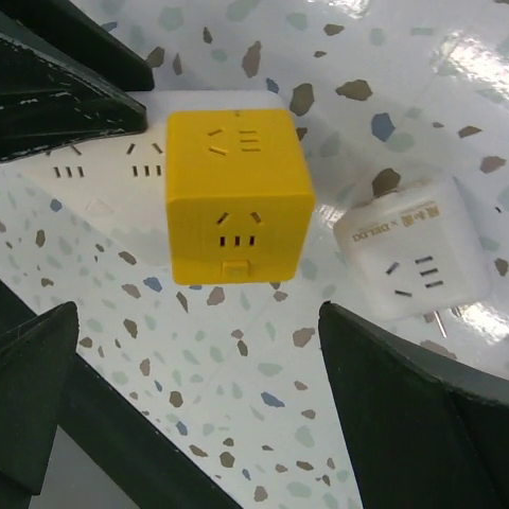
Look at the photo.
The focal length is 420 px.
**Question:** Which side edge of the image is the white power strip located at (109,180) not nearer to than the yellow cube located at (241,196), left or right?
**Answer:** right

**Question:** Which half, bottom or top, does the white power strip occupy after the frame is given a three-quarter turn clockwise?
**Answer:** bottom

